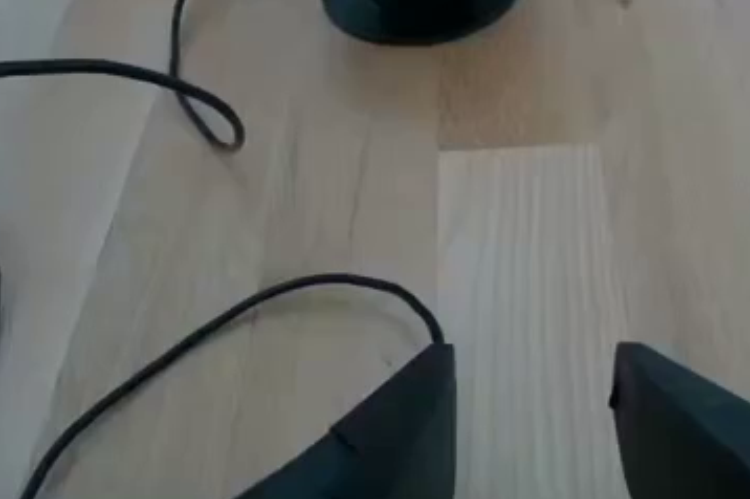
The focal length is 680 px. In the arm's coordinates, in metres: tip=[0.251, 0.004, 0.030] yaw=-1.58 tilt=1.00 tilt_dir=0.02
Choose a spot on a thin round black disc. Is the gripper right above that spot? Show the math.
Thin round black disc: at (438, 22)
Going straight down, the gripper lands at: (532, 460)
Gap right in the picture: about -0.023 m
Gap up in the picture: about 0.140 m
Picture right, in the arm's axes = (cos(yaw), sin(yaw)) = (cos(-1.58), sin(-1.58)) = (-0.009, -1.000)
Picture up, in the arm's axes = (-sin(yaw), cos(yaw)) = (1.000, -0.009)
Move = gap right * picture right + gap up * picture up = -0.023 * (-0.009, -1.000) + 0.140 * (1.000, -0.009) = (0.140, 0.022) m
Goal = tip + move = (0.251, 0.004) + (0.140, 0.022) = (0.391, 0.026) m
Distance to move = sqrt(0.140^2 + 0.022^2) = 0.142 m
Lined up (within 0.02 m)? 0.142 >= 0.02, so no
